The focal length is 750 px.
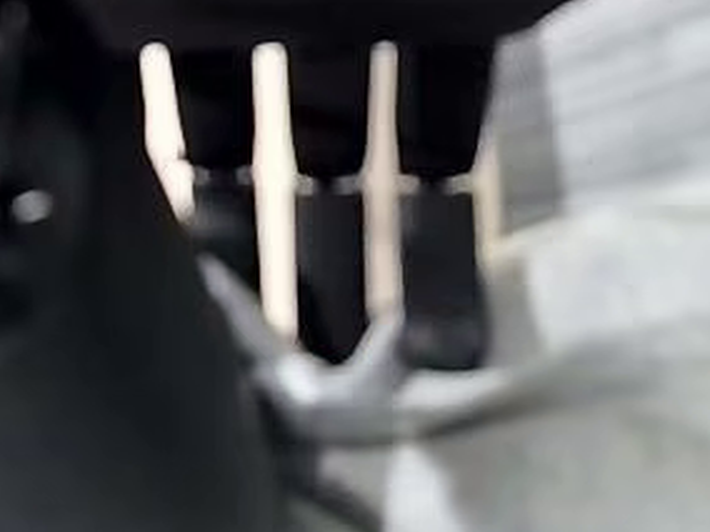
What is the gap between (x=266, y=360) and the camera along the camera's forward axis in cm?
12.5

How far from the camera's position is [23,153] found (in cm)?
6.4

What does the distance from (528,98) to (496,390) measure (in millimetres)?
697

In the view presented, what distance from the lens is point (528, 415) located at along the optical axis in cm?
14.3

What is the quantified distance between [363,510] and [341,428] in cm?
1.5

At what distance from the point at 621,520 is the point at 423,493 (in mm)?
38

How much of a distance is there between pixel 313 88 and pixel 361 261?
0.037 meters

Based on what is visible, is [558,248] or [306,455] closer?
[306,455]

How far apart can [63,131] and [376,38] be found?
32mm

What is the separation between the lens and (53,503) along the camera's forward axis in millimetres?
81

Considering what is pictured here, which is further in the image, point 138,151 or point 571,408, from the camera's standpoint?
point 571,408

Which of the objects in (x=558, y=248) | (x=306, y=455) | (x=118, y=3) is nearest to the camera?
(x=118, y=3)

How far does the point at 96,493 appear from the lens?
83 mm

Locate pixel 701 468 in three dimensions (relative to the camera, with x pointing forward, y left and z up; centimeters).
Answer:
(15.1, -6.5, -3.7)

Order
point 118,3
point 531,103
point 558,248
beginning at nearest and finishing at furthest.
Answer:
point 118,3, point 558,248, point 531,103

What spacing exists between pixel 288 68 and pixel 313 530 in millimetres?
75

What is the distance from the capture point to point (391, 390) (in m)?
0.128

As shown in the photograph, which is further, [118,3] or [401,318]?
[401,318]

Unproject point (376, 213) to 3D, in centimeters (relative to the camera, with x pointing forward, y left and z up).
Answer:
(14.0, -0.4, 1.0)

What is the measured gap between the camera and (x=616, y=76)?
0.786m

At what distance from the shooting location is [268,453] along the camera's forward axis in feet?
0.373

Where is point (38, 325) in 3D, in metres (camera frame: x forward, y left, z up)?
(0.068, 0.029, -0.005)

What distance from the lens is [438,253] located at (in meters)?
0.136
